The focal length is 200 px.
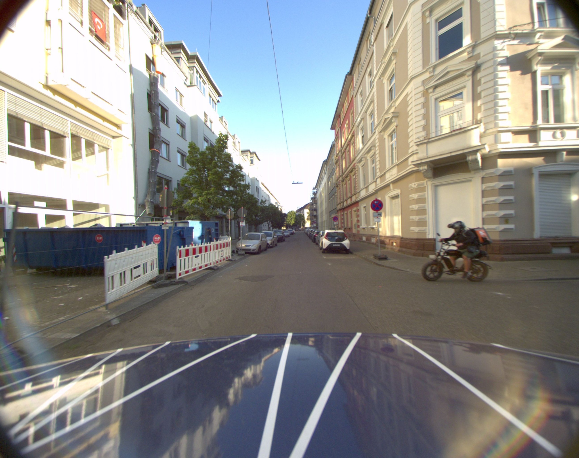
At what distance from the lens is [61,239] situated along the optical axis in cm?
713

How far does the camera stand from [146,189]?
14418 mm

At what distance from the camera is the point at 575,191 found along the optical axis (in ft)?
25.3

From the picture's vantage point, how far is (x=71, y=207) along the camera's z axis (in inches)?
415

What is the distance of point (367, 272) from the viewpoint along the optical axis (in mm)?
7862

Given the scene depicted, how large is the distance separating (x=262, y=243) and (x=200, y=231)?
4722 millimetres

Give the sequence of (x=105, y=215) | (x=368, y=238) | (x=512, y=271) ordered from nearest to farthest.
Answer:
(x=512, y=271), (x=105, y=215), (x=368, y=238)

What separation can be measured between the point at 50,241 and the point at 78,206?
7.74 meters

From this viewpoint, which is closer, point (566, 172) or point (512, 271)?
point (512, 271)

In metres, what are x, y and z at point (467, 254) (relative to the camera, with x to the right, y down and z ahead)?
(4.69, 0.62, 5.40)

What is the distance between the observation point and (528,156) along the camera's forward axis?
7603mm

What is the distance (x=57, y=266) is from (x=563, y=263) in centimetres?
1833

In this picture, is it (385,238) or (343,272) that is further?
(385,238)

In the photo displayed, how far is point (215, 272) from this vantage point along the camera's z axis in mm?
8147

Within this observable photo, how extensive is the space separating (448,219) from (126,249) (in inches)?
503

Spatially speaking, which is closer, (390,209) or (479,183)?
(479,183)

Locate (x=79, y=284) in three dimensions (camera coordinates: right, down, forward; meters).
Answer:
(-7.18, 1.80, 6.91)

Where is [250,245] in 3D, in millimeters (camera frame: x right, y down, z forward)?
(-2655, 942, 13380)

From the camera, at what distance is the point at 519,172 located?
25.1ft

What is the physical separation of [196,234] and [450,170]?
12.2 metres

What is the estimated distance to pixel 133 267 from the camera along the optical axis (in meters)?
5.06

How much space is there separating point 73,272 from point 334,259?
11.0 m

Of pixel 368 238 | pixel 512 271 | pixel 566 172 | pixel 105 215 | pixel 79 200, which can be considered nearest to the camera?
pixel 512 271
